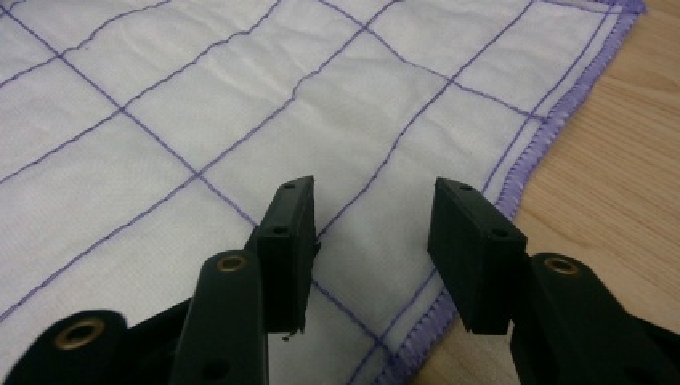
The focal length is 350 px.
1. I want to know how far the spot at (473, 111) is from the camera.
14.0 cm
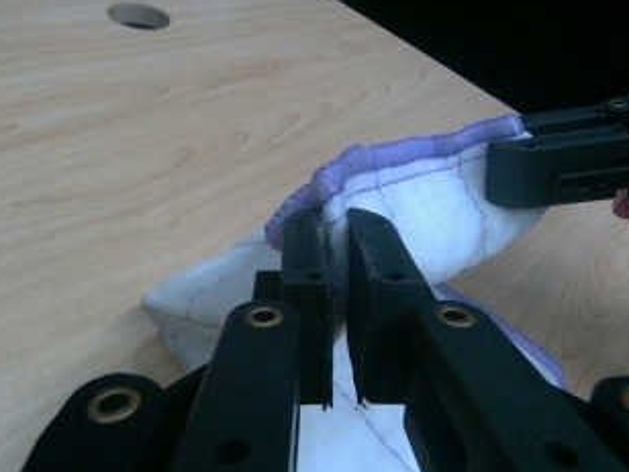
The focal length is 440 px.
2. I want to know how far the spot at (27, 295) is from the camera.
17.3 cm
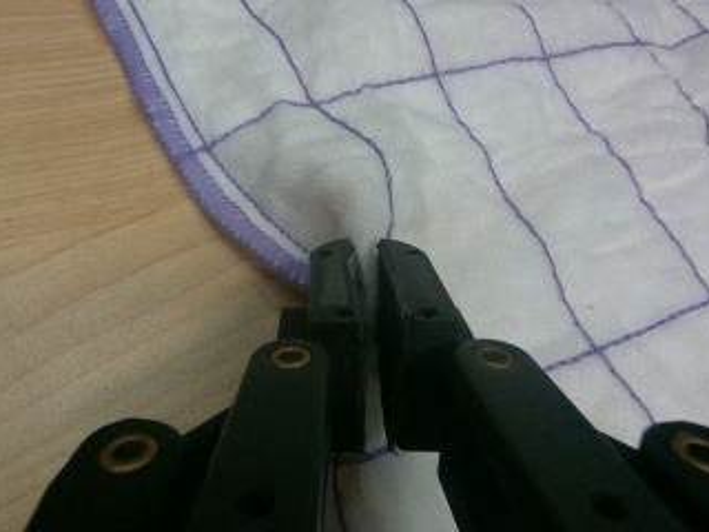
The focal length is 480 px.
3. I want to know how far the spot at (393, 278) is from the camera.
9.0 cm
